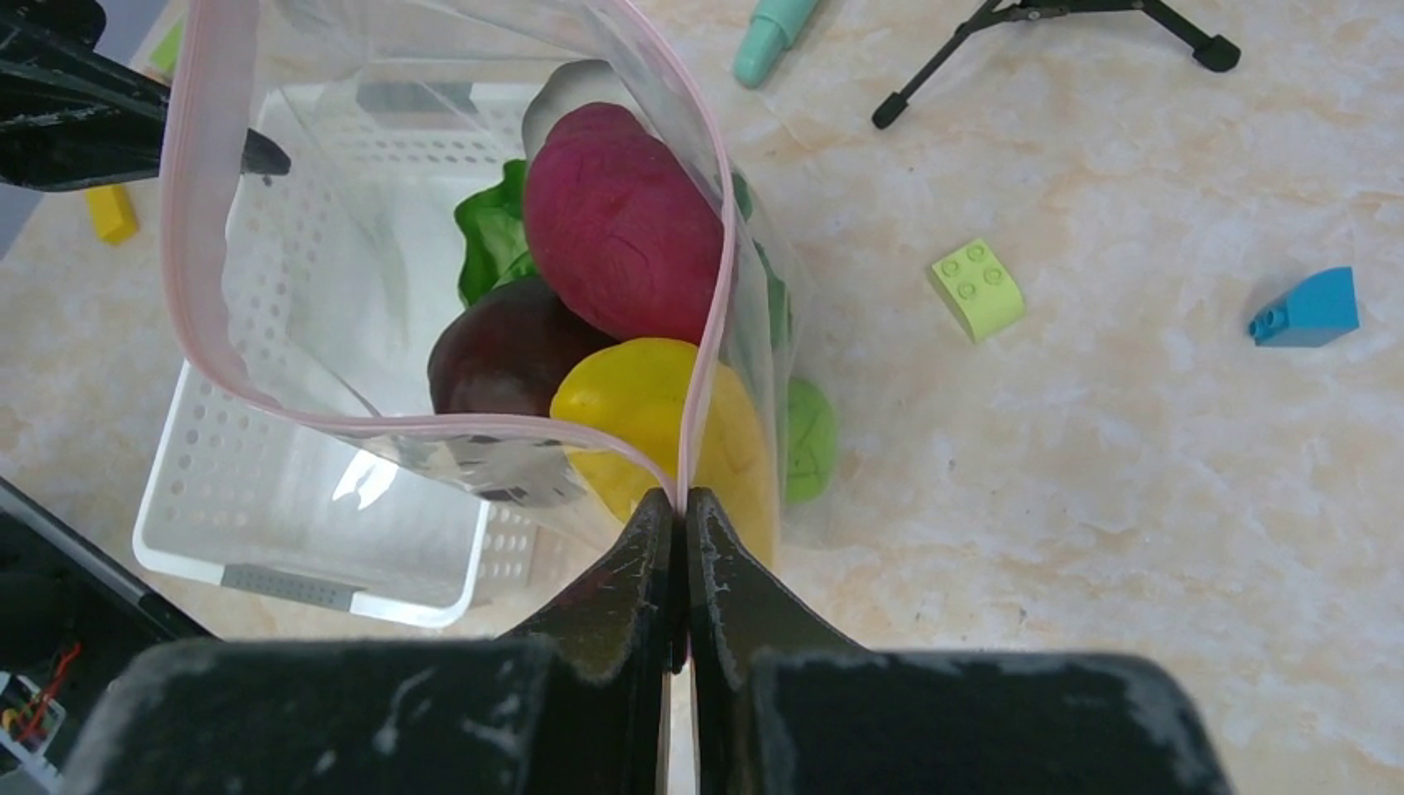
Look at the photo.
Input: What distance separates the blue block at (1308, 307) from the camera? Roughly is fine. Tell me briefly.
Output: Depth: 344 mm.
Input: Give me the width of the studded lime block at (976, 289), please. Roughly is fine. Tell me briefly.
Output: 36 mm, roughly.
Input: Say the depth of the studded lime block at (976, 289). Roughly is fine. Tell me briefly.
Output: 388 mm or so.
